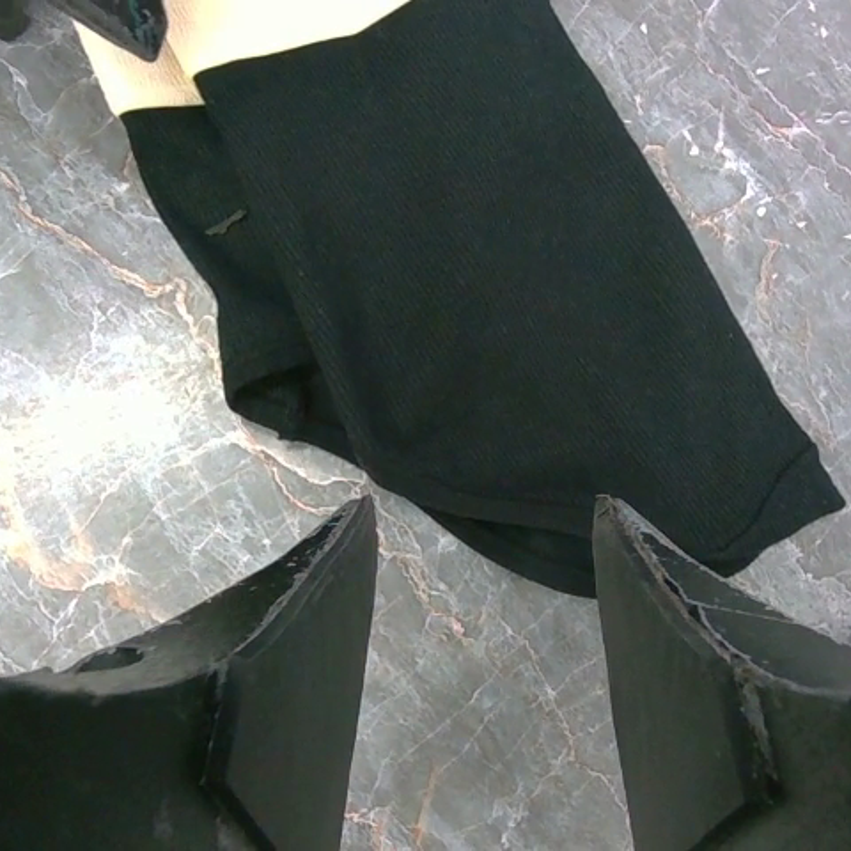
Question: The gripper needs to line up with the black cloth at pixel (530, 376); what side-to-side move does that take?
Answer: Right by 0.5 inches

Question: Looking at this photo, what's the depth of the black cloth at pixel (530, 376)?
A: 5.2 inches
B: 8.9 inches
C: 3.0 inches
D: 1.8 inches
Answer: B

